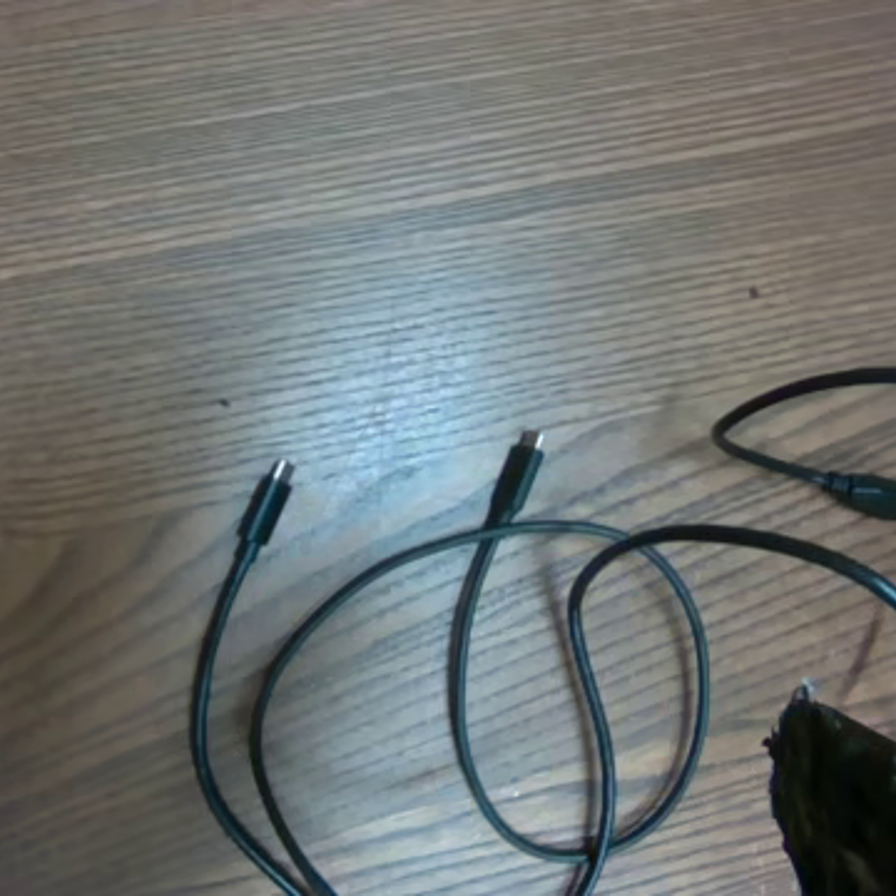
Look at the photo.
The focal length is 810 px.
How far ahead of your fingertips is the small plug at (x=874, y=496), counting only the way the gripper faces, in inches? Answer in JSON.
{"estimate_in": 7.7}

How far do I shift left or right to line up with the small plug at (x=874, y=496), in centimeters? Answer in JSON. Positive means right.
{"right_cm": 18.2}

